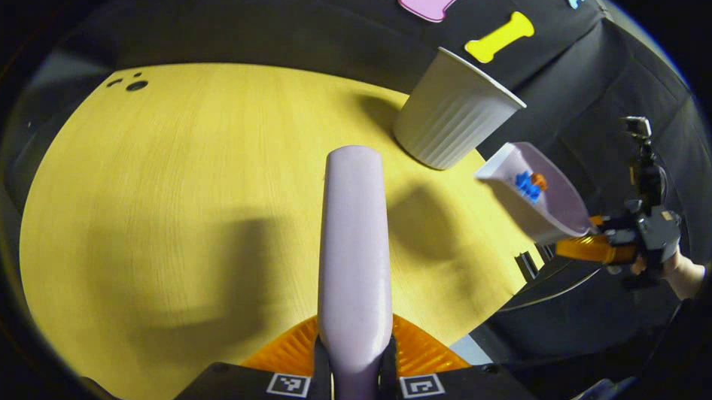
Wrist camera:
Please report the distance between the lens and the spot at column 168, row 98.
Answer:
30.3 cm
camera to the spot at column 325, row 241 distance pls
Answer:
11.8 cm
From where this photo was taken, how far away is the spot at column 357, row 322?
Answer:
9.4 cm
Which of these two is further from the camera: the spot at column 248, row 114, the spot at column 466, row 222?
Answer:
the spot at column 466, row 222
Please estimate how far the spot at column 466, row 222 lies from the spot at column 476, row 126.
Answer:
20.8 cm
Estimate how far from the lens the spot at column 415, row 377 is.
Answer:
6.1 cm
